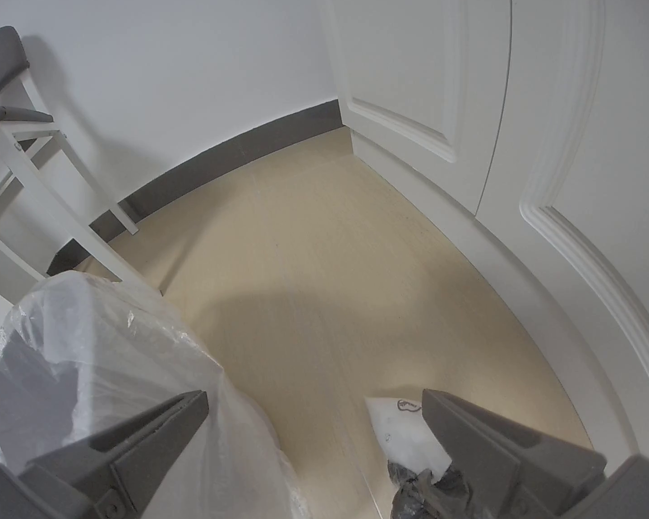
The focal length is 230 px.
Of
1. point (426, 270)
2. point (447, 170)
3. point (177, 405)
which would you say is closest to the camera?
point (177, 405)

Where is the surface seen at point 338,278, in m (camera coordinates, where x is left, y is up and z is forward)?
(-0.021, -0.028, 0.355)

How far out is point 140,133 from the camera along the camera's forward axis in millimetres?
504

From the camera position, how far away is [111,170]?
517 mm

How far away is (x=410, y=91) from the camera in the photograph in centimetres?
27.1

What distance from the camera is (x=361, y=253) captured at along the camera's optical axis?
37.7 centimetres

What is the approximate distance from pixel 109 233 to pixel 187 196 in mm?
331

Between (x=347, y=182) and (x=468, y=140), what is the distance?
31.4cm

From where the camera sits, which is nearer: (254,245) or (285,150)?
(254,245)

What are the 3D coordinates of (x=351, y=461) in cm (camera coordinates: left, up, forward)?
(-3.3, -21.6, 19.8)

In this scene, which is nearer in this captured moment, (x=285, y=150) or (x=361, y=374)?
(x=361, y=374)

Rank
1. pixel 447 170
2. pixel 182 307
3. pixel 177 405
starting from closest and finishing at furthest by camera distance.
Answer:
pixel 177 405 < pixel 447 170 < pixel 182 307

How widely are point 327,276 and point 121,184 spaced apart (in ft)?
2.319

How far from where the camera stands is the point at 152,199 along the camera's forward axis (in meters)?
0.633

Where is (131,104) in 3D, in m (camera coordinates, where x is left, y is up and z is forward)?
(0.501, 0.430, 0.441)

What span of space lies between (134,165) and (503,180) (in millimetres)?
844

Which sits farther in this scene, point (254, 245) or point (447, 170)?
point (254, 245)

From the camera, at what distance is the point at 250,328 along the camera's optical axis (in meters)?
0.328

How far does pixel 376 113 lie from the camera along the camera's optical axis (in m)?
0.380

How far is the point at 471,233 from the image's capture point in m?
0.294

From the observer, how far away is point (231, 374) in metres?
0.287

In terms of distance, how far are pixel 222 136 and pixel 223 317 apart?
21.80 inches

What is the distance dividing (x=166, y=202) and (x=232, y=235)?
39.3 centimetres
